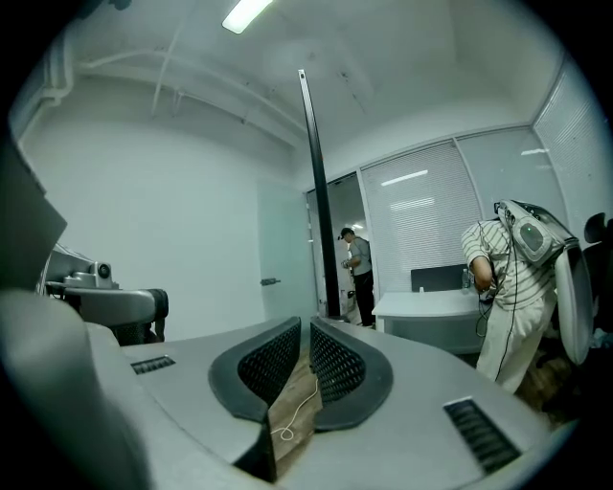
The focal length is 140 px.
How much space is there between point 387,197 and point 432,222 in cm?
57.1

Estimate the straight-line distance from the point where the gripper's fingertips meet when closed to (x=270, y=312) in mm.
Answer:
1727

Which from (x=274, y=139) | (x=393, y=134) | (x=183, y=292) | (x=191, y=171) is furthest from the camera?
(x=274, y=139)

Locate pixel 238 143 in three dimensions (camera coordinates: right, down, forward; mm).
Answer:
(-979, -1430, 1652)

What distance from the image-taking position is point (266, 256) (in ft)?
5.542

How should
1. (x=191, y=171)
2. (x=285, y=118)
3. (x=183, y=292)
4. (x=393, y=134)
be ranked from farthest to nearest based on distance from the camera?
1. (x=285, y=118)
2. (x=393, y=134)
3. (x=191, y=171)
4. (x=183, y=292)

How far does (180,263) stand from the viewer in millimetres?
1069

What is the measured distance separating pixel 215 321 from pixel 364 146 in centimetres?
271.8

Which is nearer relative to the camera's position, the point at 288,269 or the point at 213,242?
the point at 213,242

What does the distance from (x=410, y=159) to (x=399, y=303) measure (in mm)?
1573

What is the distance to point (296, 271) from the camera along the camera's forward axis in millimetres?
1932

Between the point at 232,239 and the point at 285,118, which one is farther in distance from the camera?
the point at 285,118

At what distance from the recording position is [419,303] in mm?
973

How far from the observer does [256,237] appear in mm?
1684

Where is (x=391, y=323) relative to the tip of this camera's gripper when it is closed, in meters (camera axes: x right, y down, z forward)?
(0.819, 0.717, 1.096)

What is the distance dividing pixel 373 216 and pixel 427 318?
1210 millimetres

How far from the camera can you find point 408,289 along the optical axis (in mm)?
1355

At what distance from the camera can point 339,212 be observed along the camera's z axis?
2.513 metres

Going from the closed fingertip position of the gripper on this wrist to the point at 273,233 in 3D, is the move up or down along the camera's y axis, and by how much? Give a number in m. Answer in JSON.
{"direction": "up", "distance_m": 0.199}

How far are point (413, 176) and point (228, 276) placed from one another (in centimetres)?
229.2

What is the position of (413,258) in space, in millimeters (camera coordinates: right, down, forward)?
(1122, 143, 1347)

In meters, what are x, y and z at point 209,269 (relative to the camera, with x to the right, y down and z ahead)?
(-0.977, 0.236, 1.257)

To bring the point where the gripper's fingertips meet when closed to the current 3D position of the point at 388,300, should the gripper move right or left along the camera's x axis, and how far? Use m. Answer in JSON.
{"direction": "right", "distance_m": 0.760}

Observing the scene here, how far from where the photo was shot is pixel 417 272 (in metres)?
1.270

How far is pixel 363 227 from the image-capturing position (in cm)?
227.8

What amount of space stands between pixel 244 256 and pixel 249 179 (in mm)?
1009

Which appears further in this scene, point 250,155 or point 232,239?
point 250,155
